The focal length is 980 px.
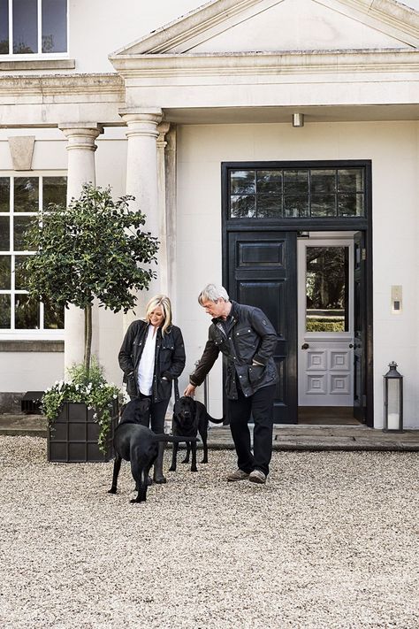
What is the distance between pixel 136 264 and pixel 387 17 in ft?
11.3

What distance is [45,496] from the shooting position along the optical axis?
7820mm

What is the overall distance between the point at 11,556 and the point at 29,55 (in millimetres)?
7700

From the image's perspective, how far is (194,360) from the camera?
37.3 feet

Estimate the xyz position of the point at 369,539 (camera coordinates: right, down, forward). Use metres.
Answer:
(1.05, 1.47, 6.44)

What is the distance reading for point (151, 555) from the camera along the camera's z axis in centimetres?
607

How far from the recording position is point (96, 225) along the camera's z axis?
9.00 m

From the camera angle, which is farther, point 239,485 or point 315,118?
point 315,118

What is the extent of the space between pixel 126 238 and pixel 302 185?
113 inches

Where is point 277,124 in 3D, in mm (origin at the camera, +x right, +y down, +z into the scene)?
(769, -2162, 11195)

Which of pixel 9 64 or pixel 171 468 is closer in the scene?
pixel 171 468

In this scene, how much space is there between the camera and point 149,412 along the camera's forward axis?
8305 millimetres

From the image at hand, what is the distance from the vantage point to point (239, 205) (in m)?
11.3

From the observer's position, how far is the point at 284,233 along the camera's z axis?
11.2 m

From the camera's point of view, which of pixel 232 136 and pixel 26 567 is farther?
pixel 232 136

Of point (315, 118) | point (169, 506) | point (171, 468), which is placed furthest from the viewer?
point (315, 118)

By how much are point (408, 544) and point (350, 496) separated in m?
1.42

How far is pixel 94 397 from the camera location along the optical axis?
9.23 m

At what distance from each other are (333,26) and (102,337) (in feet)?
15.0

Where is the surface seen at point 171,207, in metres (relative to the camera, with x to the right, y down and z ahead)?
(-0.43, -1.22, 11.21)

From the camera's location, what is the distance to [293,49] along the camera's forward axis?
9727 mm

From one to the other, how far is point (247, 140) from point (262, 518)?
17.9 ft

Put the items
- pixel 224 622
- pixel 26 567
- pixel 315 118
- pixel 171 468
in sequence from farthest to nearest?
pixel 315 118, pixel 171 468, pixel 26 567, pixel 224 622
